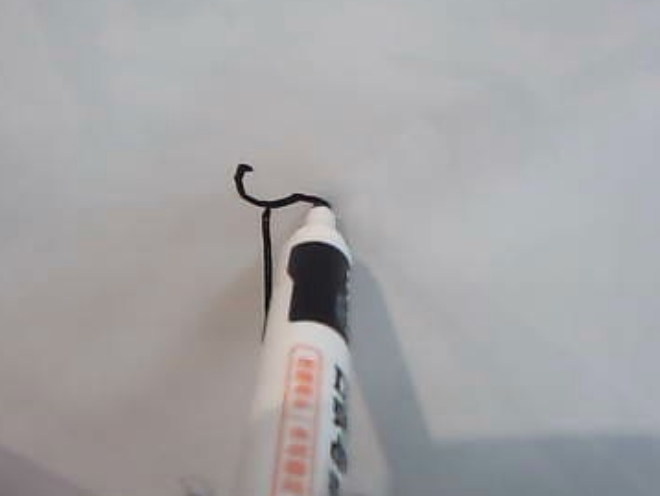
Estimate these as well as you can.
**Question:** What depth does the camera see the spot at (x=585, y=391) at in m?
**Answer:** about 0.185 m

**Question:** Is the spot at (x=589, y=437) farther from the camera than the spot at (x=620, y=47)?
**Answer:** yes

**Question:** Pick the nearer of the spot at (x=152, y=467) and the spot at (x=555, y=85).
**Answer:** the spot at (x=555, y=85)

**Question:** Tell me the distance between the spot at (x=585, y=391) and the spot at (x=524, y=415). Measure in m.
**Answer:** about 0.019 m

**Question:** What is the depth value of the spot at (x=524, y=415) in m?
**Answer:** about 0.199 m

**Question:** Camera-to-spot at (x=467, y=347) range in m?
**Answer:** about 0.196 m

